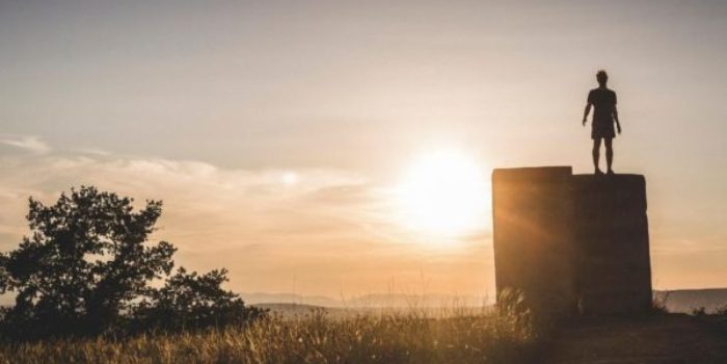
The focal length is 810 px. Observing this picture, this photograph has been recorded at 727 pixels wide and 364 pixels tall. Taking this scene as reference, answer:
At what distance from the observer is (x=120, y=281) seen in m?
21.1

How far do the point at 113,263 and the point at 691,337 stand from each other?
15116 millimetres

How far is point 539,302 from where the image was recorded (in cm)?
1357

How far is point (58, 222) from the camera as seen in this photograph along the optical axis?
21156 mm

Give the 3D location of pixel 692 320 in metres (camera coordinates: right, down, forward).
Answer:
(4.96, 2.09, 12.16)

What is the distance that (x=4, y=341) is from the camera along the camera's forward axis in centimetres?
1722

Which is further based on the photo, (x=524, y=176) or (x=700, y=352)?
(x=524, y=176)

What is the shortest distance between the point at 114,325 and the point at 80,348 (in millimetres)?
9008

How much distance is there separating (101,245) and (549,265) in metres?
12.7

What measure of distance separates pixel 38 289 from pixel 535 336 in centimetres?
1389

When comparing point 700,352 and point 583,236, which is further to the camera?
point 583,236

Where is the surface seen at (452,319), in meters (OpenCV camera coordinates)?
(1.26, 1.95, 11.39)

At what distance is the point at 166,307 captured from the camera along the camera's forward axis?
20969 mm

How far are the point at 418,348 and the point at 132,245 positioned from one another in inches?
547

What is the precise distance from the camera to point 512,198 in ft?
45.7

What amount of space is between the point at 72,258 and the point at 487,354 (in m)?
14.1

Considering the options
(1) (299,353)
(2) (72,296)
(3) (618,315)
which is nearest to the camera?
(1) (299,353)

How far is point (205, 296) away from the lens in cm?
2148

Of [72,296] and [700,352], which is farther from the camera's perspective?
[72,296]

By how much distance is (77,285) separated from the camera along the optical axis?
67.3ft

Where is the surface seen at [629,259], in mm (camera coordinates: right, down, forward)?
(4540, 1319, 13727)

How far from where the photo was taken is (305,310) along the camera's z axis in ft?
40.6

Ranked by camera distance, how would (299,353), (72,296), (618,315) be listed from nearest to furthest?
1. (299,353)
2. (618,315)
3. (72,296)
